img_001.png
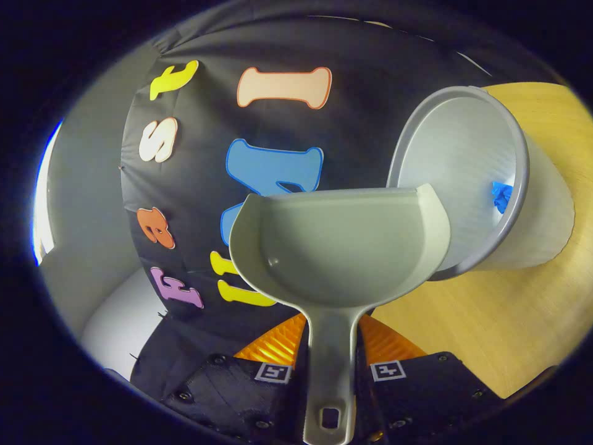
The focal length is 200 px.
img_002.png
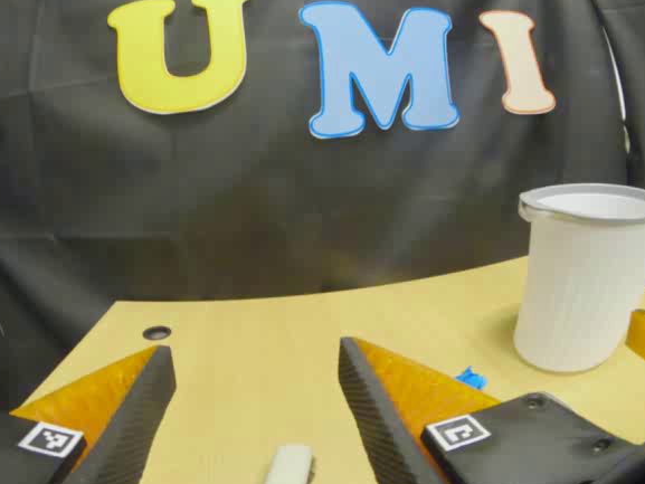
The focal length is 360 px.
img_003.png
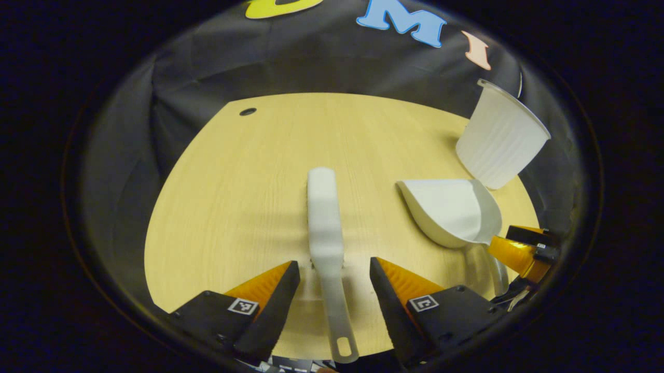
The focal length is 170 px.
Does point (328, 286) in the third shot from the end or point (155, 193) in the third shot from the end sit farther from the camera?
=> Point (155, 193) in the third shot from the end
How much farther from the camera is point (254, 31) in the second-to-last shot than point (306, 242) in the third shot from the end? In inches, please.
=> 16.2 inches
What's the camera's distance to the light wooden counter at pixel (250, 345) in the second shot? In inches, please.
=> Roughly 22.4 inches
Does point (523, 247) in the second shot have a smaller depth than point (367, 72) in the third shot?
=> No
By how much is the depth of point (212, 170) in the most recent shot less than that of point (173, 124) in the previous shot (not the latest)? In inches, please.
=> 13.5 inches
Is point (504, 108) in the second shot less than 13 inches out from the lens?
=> No
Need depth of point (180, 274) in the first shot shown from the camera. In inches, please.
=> Roughly 22.9 inches
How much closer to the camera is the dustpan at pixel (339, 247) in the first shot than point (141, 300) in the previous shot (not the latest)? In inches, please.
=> 20.9 inches
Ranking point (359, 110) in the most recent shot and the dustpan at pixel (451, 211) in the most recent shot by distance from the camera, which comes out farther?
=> Point (359, 110) in the most recent shot
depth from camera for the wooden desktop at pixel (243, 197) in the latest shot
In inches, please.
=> Roughly 9.5 inches
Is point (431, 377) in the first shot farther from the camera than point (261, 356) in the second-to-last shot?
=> No
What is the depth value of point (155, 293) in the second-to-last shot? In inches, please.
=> Roughly 27.5 inches
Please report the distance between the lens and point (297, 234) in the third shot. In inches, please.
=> Roughly 8.3 inches
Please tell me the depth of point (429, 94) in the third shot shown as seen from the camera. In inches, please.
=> Roughly 19.0 inches
